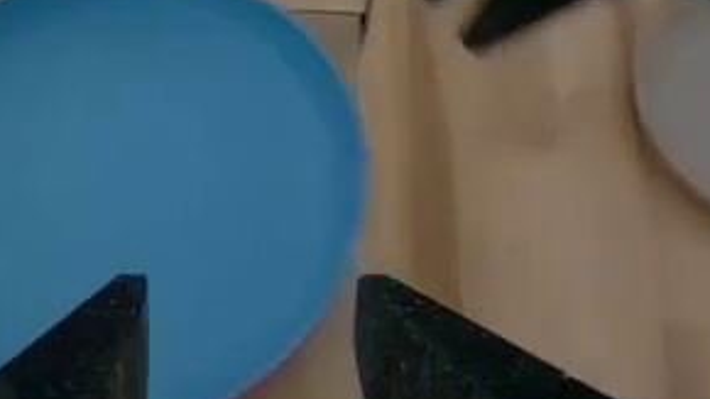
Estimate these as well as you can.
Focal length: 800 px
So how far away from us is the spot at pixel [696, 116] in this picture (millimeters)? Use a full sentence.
The camera sees the spot at pixel [696, 116] at a depth of 545 mm.
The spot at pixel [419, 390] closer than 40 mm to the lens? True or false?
false
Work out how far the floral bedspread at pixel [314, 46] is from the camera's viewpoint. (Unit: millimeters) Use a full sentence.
I can't spot any floral bedspread.
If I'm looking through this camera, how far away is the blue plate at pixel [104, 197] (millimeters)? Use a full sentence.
Measured from the camera, the blue plate at pixel [104, 197] is 302 mm away.
